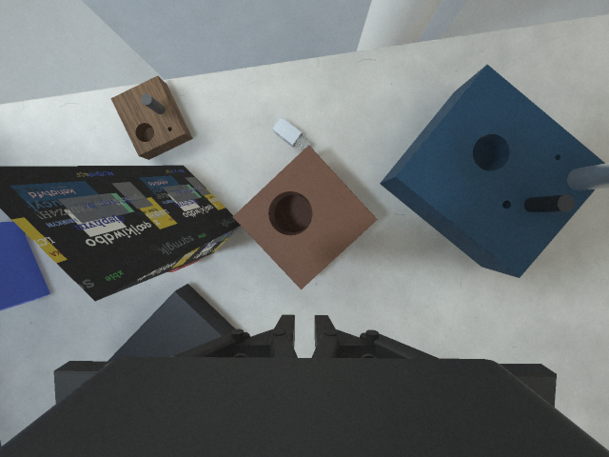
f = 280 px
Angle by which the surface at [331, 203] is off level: 0 degrees
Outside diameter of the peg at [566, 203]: 1.4 cm
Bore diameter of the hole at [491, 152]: 3.3 cm
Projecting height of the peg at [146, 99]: 2.6 cm
